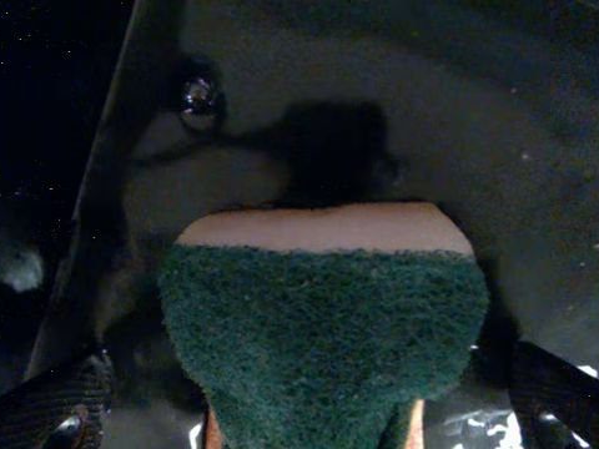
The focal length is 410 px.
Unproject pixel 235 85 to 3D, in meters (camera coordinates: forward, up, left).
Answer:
(0.088, 0.030, 0.014)

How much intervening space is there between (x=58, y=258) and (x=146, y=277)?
2.1 centimetres

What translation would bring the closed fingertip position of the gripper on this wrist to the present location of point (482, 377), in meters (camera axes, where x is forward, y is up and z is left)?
(0.004, -0.004, -0.043)

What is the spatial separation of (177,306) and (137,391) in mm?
44

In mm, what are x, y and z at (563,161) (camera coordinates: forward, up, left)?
(89, 14, -60)

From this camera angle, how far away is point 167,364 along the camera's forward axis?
0.101 meters

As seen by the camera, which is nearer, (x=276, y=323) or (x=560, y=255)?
(x=276, y=323)

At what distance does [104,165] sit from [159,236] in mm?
20

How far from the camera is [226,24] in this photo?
8.5 cm

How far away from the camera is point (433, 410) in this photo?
10.1 centimetres

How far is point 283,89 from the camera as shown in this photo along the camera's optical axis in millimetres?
87

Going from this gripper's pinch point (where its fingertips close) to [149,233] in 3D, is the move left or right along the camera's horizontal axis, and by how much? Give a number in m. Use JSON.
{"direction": "left", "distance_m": 0.037}

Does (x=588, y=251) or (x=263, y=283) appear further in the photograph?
(x=588, y=251)

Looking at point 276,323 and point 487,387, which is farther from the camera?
point 487,387

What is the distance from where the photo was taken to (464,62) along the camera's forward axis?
0.085m

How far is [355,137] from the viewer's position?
0.089 meters

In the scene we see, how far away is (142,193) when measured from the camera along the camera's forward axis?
93 mm

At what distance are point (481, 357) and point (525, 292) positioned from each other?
0.76 inches

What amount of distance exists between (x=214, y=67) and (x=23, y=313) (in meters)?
0.073

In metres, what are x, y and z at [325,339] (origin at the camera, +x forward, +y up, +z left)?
(0.067, -0.019, -0.004)

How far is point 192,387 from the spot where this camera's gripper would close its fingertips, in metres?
0.030

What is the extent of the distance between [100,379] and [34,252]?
33 mm

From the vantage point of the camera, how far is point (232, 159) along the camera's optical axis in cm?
9.1

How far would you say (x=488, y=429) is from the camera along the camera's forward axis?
10.1cm
